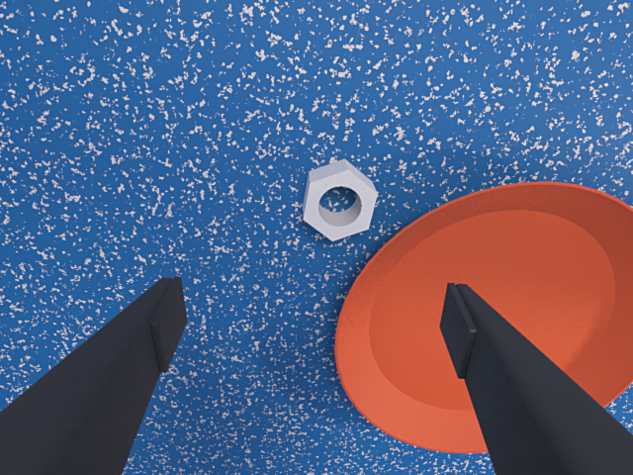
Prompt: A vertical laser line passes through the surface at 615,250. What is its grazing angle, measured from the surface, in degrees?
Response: About 54°.

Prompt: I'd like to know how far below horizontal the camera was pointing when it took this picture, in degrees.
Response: About 63°.

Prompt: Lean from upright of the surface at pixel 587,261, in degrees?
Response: About 90°.

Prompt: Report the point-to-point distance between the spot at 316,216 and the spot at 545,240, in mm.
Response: About 125 millimeters.

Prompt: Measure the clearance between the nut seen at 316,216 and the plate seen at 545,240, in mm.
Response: About 11 millimeters.

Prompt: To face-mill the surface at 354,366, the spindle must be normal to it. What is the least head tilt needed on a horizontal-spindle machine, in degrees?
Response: About 52°.

